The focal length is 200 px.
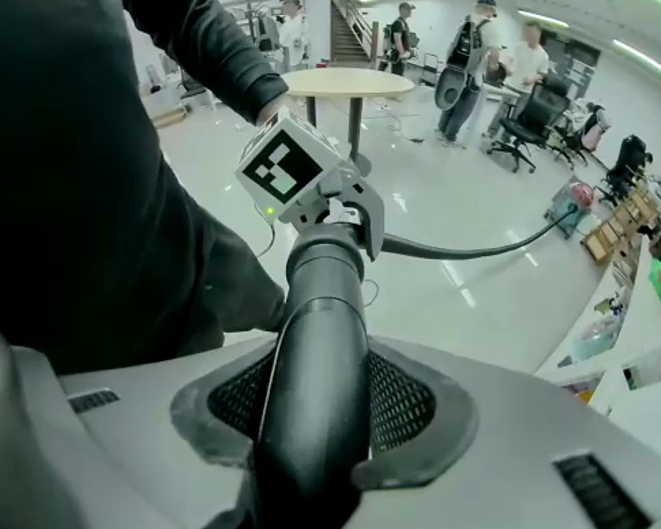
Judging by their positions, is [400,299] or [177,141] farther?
[177,141]

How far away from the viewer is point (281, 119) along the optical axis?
134 millimetres

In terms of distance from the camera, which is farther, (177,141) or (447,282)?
(177,141)

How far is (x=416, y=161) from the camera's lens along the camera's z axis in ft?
5.875

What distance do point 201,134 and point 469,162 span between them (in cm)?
338.5

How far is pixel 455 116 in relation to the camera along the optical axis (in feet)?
5.615

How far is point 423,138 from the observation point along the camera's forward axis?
207.9 centimetres

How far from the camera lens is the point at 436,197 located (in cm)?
152.3

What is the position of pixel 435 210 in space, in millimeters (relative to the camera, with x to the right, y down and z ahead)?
(803, -392, 1440)

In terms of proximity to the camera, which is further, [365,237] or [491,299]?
[491,299]

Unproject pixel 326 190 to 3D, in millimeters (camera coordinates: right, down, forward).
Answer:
(-4, -68, 181)

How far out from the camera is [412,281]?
1.130 meters

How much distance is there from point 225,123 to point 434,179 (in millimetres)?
2816

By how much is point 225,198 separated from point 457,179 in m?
2.078

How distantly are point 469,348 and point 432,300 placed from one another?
0.315 metres

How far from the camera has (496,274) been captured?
3.765 feet

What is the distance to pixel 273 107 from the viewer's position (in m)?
0.228

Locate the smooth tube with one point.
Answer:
[323,326]
